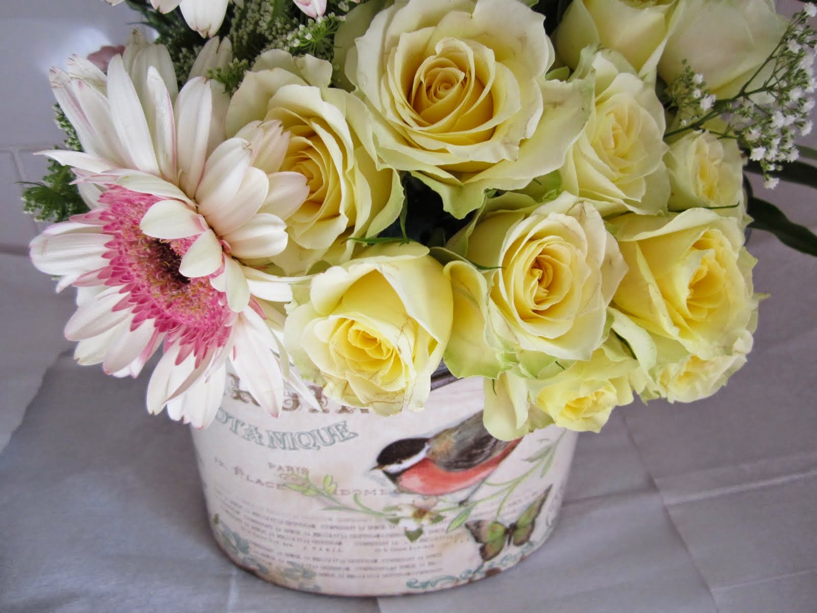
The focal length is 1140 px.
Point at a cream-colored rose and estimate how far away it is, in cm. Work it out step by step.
Position in the image: (317, 159)
Endpoints: (276, 50), (353, 253)
Span in pixels = sqrt((353 - 276)^2 + (253 - 50)^2) = 217 px
Real span ≈ 5.9 cm
Depth = focal length * real span / span in pixels = 1140 * 5.9 / 217 = 31.0 cm
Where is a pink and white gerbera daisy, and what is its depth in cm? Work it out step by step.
Position in the image: (171, 235)
Endpoints: (133, 42), (211, 418)
Span in pixels = sqrt((211 - 133)^2 + (418 - 42)^2) = 384 px
Real span ≈ 10.7 cm
Depth = focal length * real span / span in pixels = 1140 * 10.7 / 384 = 31.8 cm
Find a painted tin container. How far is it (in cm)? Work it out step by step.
Position in the image: (376, 492)
Endpoints: (206, 489), (562, 495)
Span in pixels = sqrt((562 - 206)^2 + (495 - 489)^2) = 356 px
Real span ≈ 12.5 cm
Depth = focal length * real span / span in pixels = 1140 * 12.5 / 356 = 40.0 cm
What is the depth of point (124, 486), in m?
0.475
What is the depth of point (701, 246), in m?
0.328
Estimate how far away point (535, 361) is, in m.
0.322
